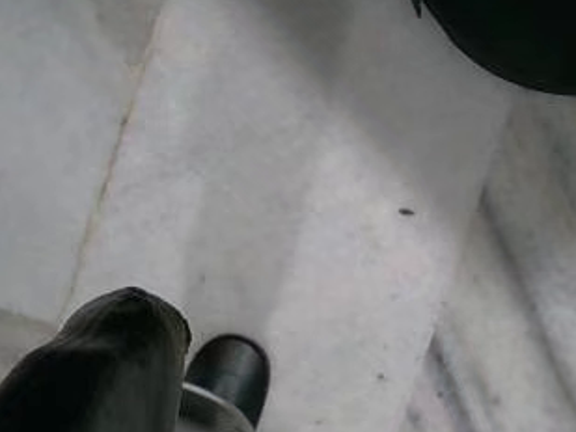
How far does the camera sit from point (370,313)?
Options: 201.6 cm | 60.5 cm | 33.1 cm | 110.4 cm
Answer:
60.5 cm
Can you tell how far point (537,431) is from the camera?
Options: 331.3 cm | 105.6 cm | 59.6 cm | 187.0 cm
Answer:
59.6 cm
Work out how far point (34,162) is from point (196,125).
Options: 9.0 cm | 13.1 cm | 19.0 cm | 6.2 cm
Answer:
13.1 cm
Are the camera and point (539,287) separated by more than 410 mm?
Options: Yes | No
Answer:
Yes
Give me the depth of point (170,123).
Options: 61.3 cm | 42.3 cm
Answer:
61.3 cm
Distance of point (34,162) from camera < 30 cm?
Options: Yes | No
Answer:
No
